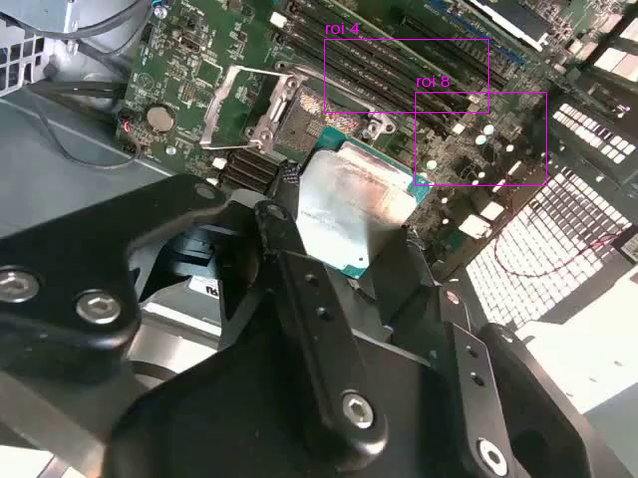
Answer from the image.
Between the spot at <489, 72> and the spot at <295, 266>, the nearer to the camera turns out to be the spot at <295, 266>.
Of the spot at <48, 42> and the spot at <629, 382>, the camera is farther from the spot at <629, 382>.
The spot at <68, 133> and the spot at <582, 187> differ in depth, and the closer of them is the spot at <582, 187>.
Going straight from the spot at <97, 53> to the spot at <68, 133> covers 7 centimetres.
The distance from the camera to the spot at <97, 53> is 30 centimetres.
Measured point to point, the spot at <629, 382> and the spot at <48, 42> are 67 centimetres apart.
